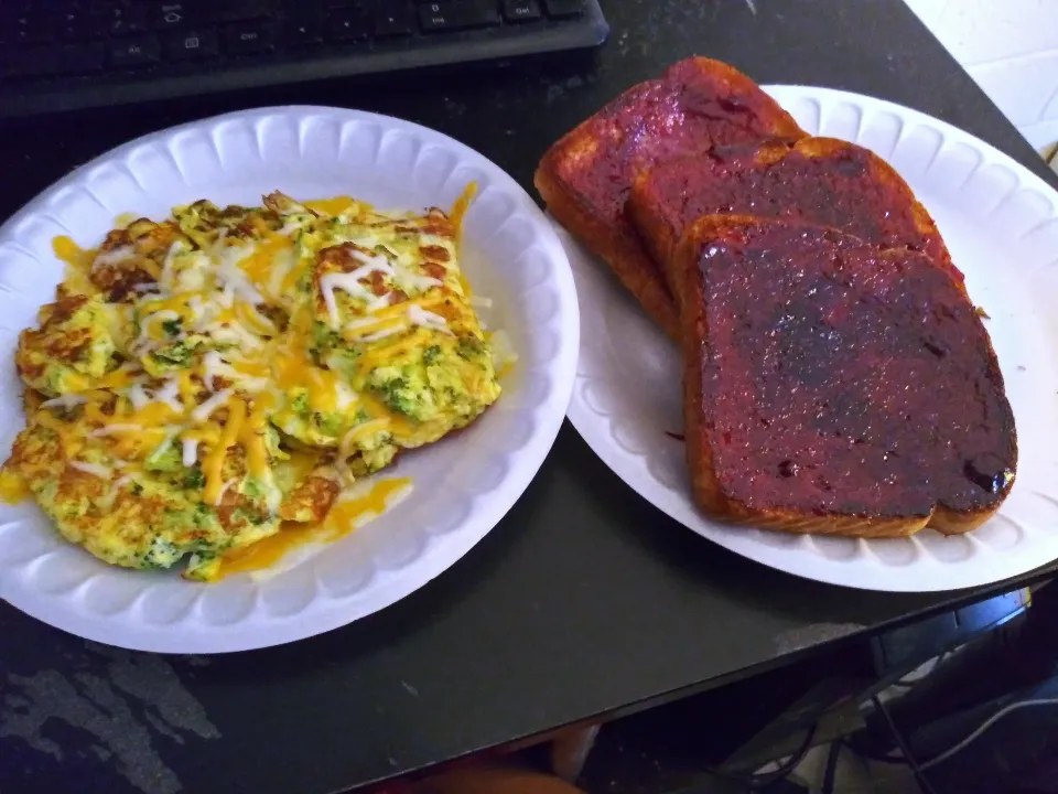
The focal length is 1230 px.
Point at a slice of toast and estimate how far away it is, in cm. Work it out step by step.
Pixel: (837, 384)
Endpoints: (675, 261), (995, 506)
Size in the image = √((995 − 675)² + (506 − 261)²) = 403 px
Real size ≈ 14.0 cm
Distance = focal length × real size ÷ size in the image = 1230 × 14.0 ÷ 403 = 42.7 cm
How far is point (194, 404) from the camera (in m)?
0.397
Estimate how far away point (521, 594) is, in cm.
39.7
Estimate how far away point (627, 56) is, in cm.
54.2
